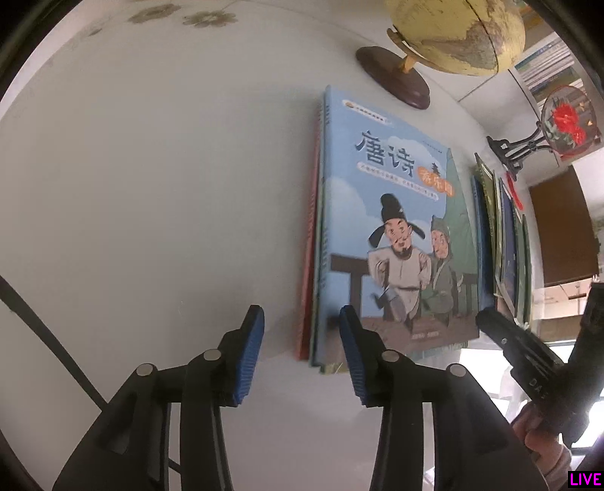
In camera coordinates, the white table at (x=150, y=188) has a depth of 12.2 cm.
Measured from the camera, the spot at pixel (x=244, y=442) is 10.8 cm away.
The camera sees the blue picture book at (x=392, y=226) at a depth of 15.1 cm.
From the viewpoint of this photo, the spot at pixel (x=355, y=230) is 13.9 cm away.
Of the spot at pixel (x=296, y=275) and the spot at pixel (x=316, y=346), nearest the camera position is the spot at pixel (x=316, y=346).
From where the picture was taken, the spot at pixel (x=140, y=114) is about 12.5 cm away.
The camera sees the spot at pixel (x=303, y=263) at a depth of 14.7 cm.
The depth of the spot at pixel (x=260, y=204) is 14.5 cm.
